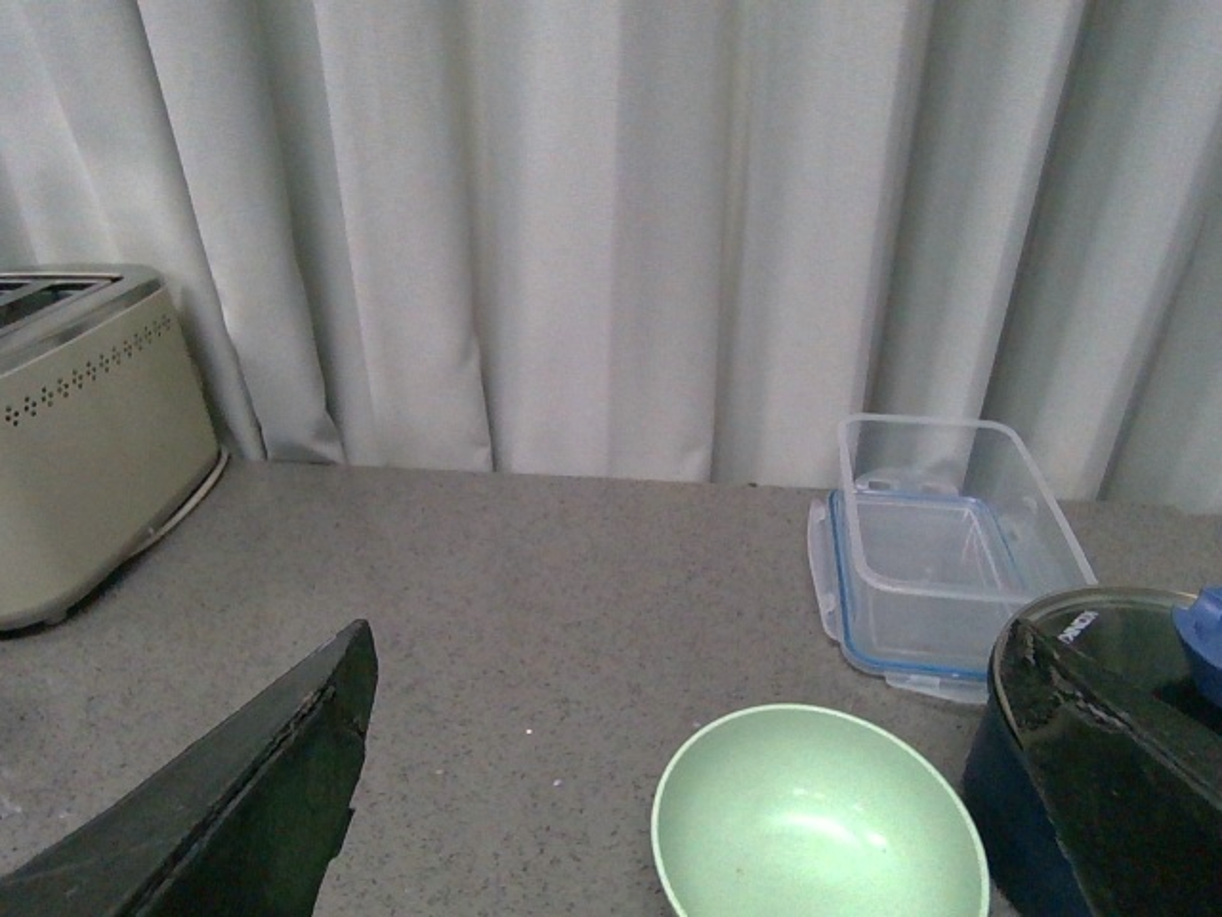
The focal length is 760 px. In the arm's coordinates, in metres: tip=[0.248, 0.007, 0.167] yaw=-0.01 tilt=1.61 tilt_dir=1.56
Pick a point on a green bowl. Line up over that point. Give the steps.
Green bowl: pixel (821, 826)
Going straight down, the gripper lands: below the image
Error right in the image ≈ 0.084 m
Error up in the image ≈ 0.161 m
Image right, in the arm's axes = (cos(yaw), sin(yaw)) = (cos(-0.01), sin(-0.01)) = (1.000, -0.010)
Image up, in the arm's axes = (-sin(yaw), cos(yaw)) = (0.010, 1.000)
Move = error right × image right + error up × image up = 0.084 × (1.000, -0.010) + 0.161 × (0.010, 1.000) = (0.086, 0.160) m
New position = tip + move = (0.248, 0.007) + (0.086, 0.160) = (0.334, 0.167) m
Distance to move = √(0.086² + 0.160²) = 0.182 m
Lined up before the move (within 0.02 m)? 0.182 ≥ 0.02, so no
